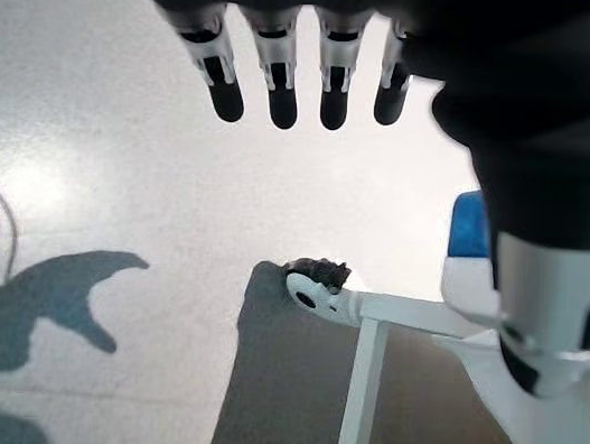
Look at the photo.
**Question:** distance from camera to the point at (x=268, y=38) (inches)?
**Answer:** 6.3 inches.

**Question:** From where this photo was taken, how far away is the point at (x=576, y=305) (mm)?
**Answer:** Around 72 millimetres.

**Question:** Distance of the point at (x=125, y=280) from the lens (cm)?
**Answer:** Maybe 46.7 centimetres.

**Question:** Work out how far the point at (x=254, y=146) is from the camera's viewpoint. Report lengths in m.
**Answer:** It's 0.609 metres away.

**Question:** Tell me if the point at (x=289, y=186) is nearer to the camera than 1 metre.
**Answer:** Yes.

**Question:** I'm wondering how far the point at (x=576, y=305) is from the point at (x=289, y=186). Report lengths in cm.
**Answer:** Approximately 57.3 centimetres.

